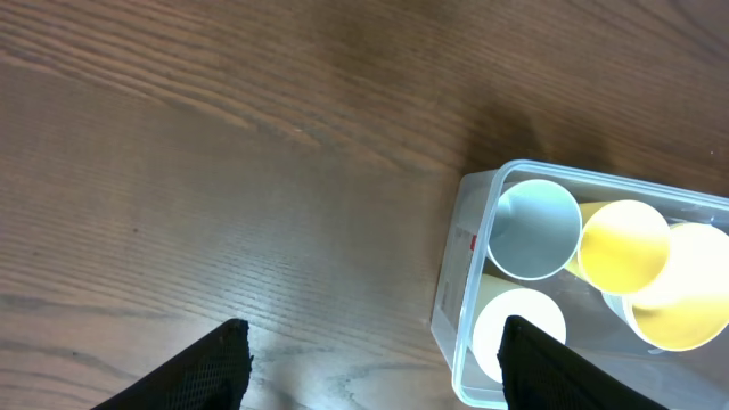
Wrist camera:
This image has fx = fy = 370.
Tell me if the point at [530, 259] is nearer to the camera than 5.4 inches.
No
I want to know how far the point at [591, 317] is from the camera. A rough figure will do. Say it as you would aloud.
Fifteen inches
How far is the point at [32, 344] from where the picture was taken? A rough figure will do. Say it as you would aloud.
Thirteen inches
